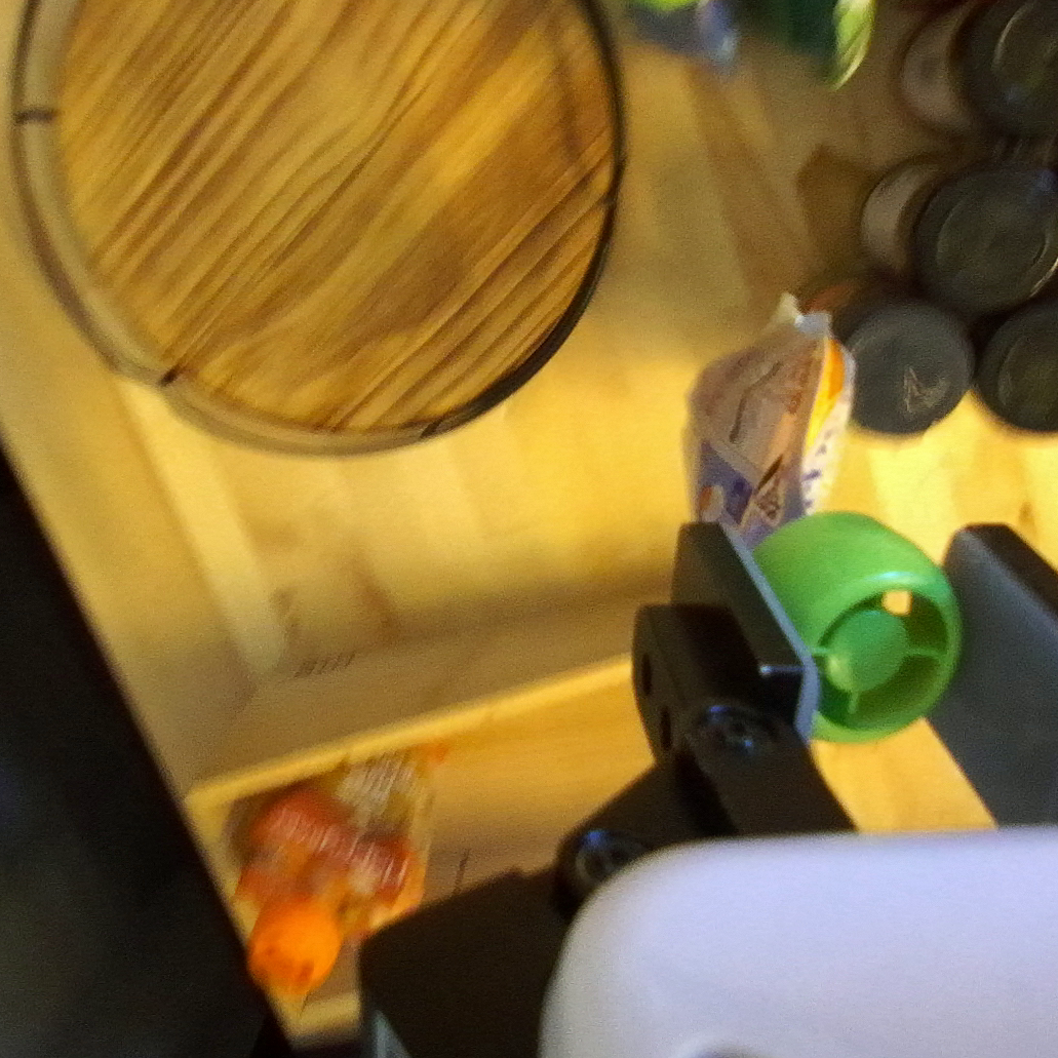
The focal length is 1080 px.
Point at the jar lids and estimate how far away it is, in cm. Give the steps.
Pixel: (1057, 366)
Endpoints: (1053, 300), (1053, 432)
Apparent span = 432 − 300 = 132 px
Actual span ≈ 4.1 cm
Depth = focal length × actual span ÷ apparent span = 1080 × 4.1 ÷ 132 = 33.5 cm
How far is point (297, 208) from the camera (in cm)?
43.7
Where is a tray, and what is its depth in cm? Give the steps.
Pixel: (339, 155)
Endpoints: (25, 201), (618, 201)
Apparent span = 618 − 25 = 593 px
Actual span ≈ 24.6 cm
Depth = focal length × actual span ÷ apparent span = 1080 × 24.6 ÷ 593 = 44.8 cm
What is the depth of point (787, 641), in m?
0.124
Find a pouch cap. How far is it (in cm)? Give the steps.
Pixel: (886, 587)
Endpoints: (834, 512), (905, 726)
Apparent span = √((905 − 834)² + (726 − 512)²) = 225 px
Actual span ≈ 3.1 cm
Depth = focal length × actual span ÷ apparent span = 1080 × 3.1 ÷ 225 = 14.9 cm
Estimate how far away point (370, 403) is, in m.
0.460
